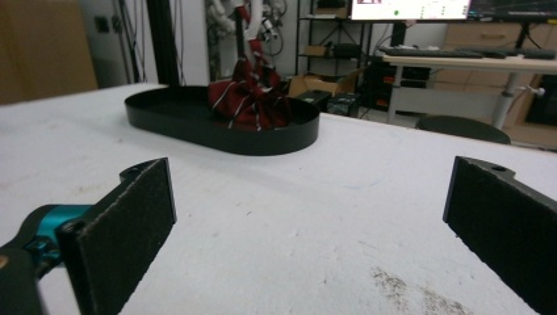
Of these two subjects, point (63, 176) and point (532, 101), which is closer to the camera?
point (63, 176)

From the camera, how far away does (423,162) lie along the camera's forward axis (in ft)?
1.00

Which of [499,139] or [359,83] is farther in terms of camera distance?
[359,83]

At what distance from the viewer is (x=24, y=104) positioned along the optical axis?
0.49 meters

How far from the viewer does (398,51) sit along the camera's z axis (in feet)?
4.53

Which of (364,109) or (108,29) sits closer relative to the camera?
(108,29)

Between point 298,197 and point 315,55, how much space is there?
3.16 m

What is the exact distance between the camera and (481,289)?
15.9cm

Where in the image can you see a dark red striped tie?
(247,99)

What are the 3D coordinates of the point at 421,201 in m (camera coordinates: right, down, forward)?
(0.120, 0.037, 0.238)

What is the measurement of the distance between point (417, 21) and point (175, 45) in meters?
1.27

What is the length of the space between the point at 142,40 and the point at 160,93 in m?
1.19

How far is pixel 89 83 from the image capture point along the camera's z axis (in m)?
1.82

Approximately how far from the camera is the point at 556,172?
290 mm

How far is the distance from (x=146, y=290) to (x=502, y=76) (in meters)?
2.55

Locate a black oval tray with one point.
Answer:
(178, 121)

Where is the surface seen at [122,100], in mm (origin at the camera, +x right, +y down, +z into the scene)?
(-291, -106, 532)

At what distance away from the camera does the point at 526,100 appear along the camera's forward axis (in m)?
2.03

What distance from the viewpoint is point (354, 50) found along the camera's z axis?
2.90 m
